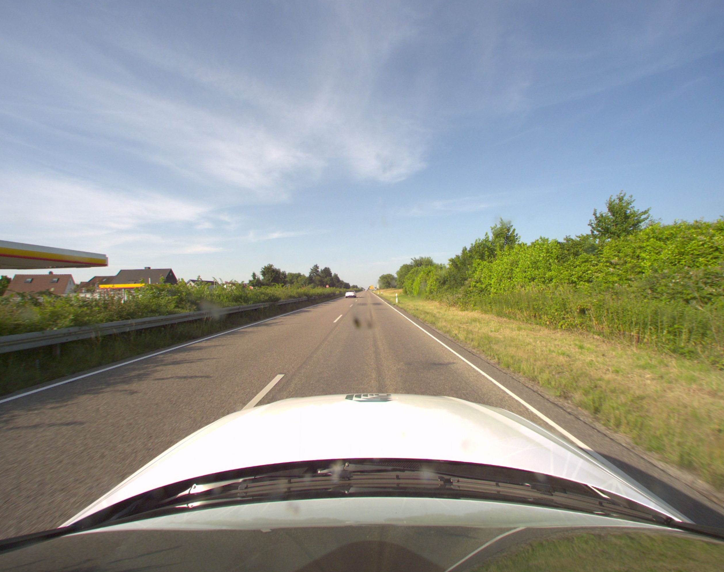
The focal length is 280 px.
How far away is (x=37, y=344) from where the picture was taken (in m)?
5.47

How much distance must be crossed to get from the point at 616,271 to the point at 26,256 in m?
36.2

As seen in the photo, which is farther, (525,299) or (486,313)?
(486,313)

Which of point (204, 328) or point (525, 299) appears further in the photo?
point (525, 299)

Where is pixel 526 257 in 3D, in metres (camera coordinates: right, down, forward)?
(10.37, -1.76, 17.49)

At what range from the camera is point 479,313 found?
1735cm

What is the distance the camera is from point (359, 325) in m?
12.0

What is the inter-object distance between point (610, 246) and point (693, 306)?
855 cm

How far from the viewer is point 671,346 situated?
6371mm

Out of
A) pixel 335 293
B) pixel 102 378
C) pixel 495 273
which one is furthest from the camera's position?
pixel 335 293

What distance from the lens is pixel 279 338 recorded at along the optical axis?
8822 mm

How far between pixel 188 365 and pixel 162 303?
4282 millimetres

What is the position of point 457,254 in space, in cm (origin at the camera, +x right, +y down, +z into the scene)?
(1046, -334, 3050)

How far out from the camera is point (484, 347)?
706cm

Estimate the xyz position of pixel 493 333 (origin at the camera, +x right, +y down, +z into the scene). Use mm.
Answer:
(4450, 1580, 9419)

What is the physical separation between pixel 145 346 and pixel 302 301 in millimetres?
20451

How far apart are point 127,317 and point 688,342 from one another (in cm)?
1383

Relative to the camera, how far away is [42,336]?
552cm

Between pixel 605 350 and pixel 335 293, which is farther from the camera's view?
pixel 335 293

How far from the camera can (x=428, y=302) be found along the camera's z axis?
1204 inches

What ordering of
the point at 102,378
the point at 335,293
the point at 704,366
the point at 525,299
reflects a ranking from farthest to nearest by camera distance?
the point at 335,293 → the point at 525,299 → the point at 704,366 → the point at 102,378

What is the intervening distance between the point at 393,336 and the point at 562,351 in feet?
14.6

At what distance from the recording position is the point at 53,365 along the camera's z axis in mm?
5510
